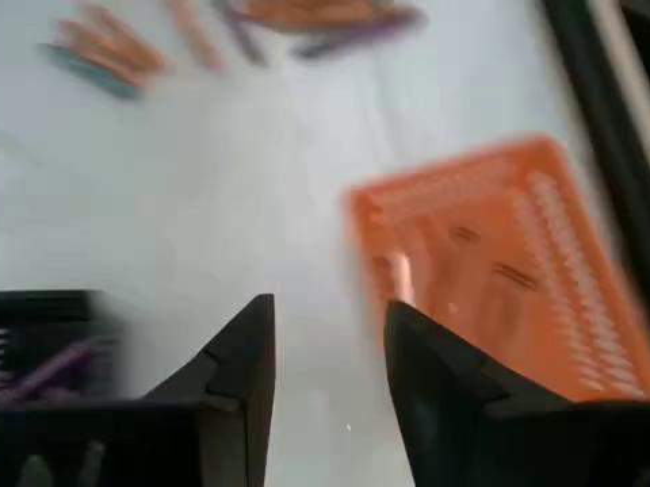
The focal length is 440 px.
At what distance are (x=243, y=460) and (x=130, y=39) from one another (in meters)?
0.345

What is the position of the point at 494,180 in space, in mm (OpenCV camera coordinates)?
(92, -34, 246)

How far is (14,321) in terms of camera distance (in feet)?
0.896

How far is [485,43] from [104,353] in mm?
326

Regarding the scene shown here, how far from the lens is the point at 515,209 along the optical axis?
26.8 centimetres

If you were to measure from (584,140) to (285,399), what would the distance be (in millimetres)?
248

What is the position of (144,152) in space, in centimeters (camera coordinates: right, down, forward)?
(-13.1, -6.6, 30.7)

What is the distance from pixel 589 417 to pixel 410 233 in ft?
0.753

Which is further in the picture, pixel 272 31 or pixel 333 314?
pixel 272 31

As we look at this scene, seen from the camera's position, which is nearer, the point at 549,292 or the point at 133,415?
the point at 133,415

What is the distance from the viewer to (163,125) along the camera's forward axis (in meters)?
0.310

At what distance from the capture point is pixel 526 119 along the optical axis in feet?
0.963

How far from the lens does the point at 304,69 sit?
31.2 centimetres

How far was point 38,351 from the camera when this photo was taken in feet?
0.904

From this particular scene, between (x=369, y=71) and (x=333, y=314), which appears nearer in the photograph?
(x=333, y=314)

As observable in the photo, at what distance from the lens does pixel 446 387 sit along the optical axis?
72 mm

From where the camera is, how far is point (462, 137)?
294mm
